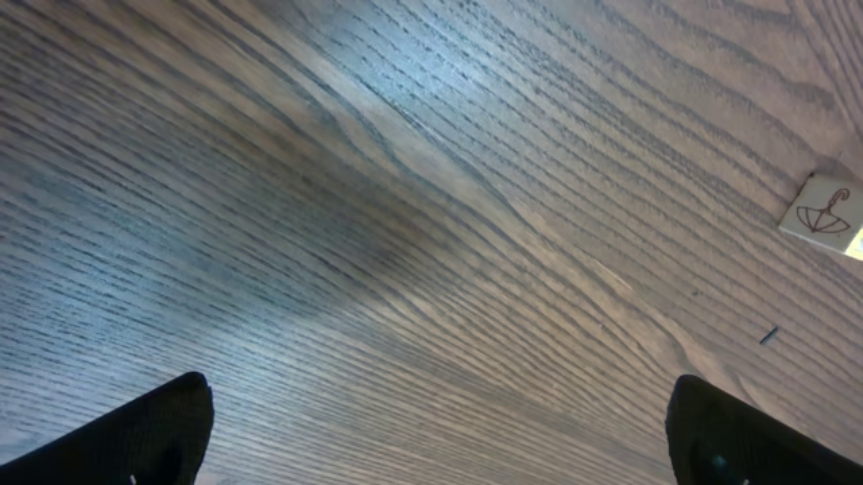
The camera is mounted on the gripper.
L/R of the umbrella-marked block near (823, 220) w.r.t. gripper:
right
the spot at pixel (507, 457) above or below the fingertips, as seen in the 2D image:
below
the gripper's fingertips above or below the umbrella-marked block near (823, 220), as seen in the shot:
below
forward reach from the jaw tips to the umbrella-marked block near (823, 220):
11.4 centimeters
